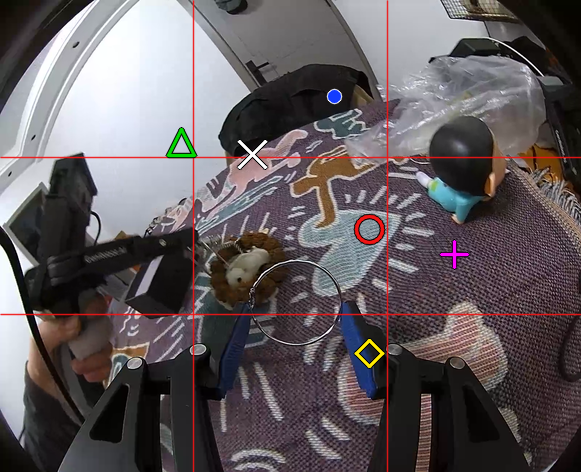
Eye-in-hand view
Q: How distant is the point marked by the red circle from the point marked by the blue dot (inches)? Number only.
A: 19.2
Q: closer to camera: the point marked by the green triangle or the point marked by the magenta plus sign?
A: point marked by the magenta plus sign
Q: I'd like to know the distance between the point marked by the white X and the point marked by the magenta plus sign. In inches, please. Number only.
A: 17.9
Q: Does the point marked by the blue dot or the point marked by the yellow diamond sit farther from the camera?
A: point marked by the blue dot
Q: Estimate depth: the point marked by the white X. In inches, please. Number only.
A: 18.6
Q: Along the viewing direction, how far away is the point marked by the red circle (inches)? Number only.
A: 8.2
